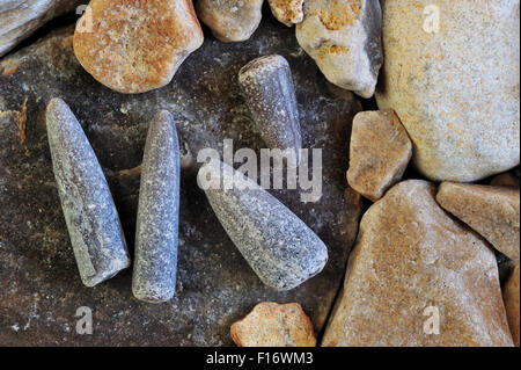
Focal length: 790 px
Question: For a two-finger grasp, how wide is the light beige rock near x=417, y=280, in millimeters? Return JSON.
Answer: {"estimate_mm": 46}

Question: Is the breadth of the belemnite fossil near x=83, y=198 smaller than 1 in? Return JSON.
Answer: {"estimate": true}

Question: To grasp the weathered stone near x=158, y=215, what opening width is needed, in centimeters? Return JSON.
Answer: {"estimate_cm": 1.1}

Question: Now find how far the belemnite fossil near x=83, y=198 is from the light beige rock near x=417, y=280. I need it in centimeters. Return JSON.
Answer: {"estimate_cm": 9.2}

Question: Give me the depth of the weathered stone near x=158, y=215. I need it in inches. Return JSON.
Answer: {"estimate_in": 8.3}

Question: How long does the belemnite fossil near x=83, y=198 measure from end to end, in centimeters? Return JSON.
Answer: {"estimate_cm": 5.0}

